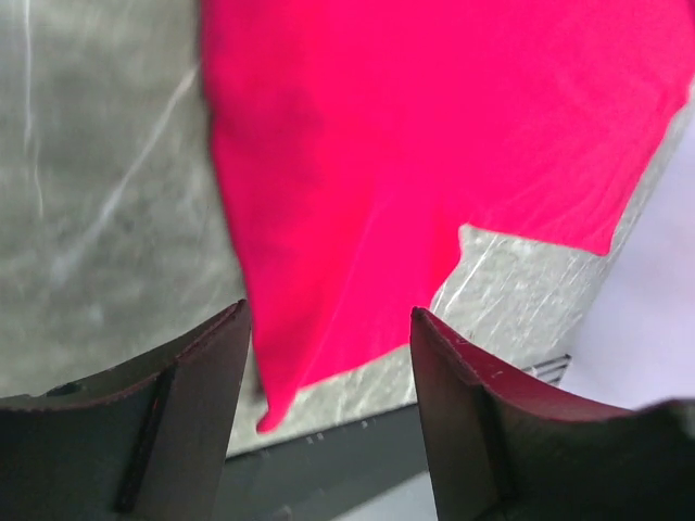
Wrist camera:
State the distance between the gripper fingertips and the cloth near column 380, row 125.
a: 5.6 cm b: 8.2 cm c: 12.2 cm d: 18.1 cm
c
